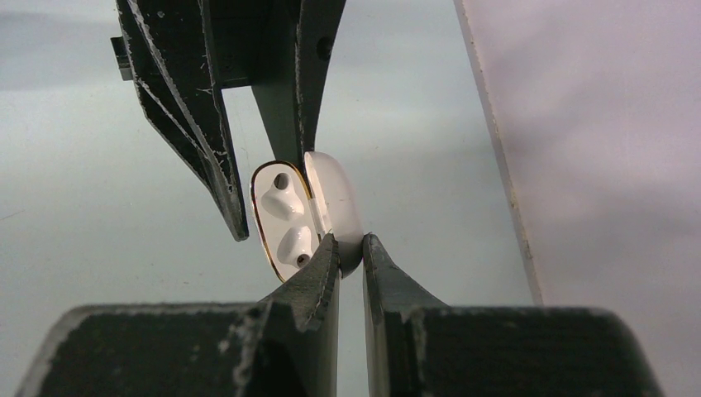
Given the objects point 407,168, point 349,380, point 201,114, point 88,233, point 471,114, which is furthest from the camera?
point 471,114

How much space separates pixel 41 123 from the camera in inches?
15.46

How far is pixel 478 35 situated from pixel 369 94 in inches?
9.91

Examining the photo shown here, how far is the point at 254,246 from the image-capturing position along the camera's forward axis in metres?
0.437

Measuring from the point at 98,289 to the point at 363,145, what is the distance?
14.27 inches

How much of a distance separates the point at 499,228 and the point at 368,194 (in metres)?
0.226

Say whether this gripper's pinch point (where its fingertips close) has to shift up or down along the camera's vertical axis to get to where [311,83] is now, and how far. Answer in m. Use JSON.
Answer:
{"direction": "up", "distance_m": 0.065}

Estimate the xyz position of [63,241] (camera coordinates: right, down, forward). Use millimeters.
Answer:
(-311, 44, 377)

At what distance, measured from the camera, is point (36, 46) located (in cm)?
40.6

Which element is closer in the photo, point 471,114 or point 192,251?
point 192,251

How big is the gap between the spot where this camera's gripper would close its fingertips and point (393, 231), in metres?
0.357

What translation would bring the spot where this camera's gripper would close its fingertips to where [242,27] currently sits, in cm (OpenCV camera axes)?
(-4.7, -9.0, 0.1)

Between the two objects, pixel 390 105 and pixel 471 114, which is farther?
pixel 471 114

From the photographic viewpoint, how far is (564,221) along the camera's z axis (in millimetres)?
516

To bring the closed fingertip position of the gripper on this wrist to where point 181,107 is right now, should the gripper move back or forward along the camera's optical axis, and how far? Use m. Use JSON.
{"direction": "back", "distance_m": 0.023}

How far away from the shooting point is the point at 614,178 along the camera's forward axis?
0.442 m

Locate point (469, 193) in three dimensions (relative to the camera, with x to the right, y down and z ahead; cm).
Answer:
(18.1, -1.1, 55.6)

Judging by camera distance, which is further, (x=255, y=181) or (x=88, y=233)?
(x=88, y=233)

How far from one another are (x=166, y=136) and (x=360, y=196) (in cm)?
34.8

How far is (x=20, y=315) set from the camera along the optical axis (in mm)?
353

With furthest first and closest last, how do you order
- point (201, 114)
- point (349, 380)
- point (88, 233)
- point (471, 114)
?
point (471, 114) > point (349, 380) > point (88, 233) > point (201, 114)

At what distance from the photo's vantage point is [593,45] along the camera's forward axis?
445mm

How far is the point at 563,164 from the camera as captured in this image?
1.653 feet

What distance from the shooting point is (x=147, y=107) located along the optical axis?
0.155 meters

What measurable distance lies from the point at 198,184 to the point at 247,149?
7.4 centimetres

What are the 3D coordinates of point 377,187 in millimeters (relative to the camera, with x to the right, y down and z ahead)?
(34, -18, 506)

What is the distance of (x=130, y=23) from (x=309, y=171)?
0.080 metres
